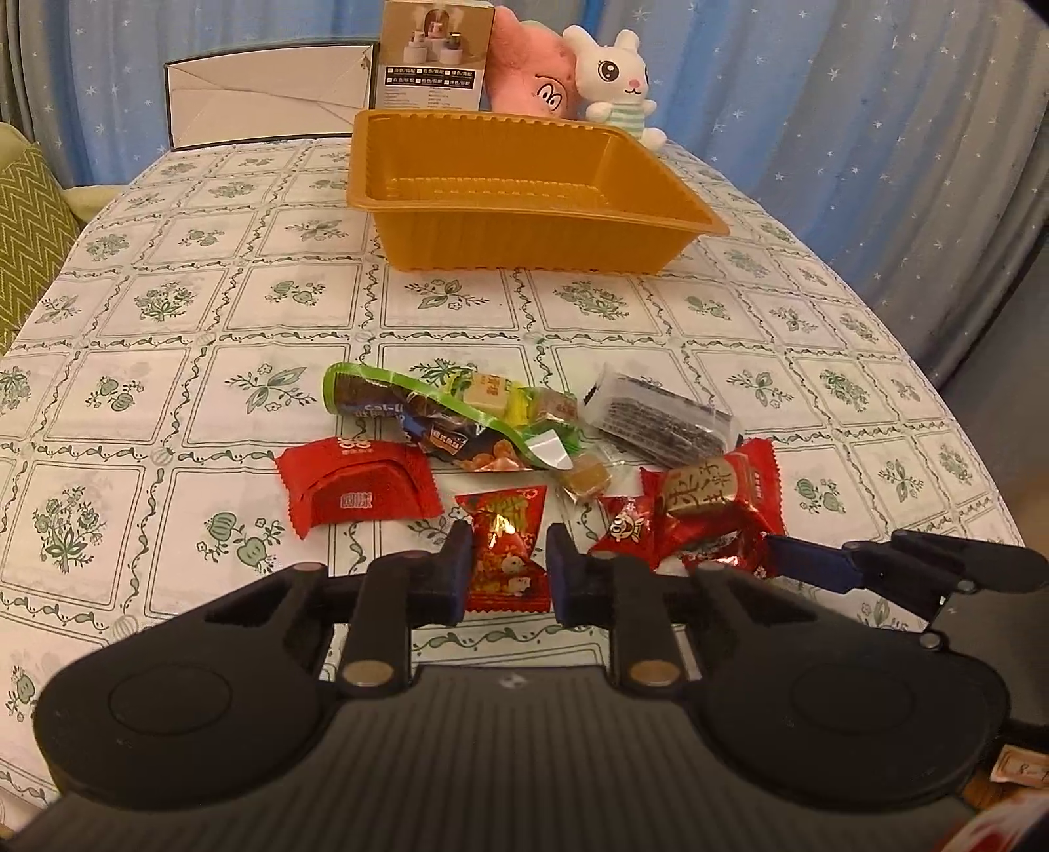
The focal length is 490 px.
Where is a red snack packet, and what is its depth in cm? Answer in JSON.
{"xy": [336, 480], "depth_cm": 18.0}
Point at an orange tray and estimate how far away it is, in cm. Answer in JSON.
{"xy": [526, 211], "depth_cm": 28.0}
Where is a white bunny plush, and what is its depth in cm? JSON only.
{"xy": [610, 75], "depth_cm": 50.1}
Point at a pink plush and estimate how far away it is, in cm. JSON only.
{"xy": [530, 72], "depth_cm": 51.8}
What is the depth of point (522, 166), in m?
0.440
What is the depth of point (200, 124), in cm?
43.7
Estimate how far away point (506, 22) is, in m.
0.463
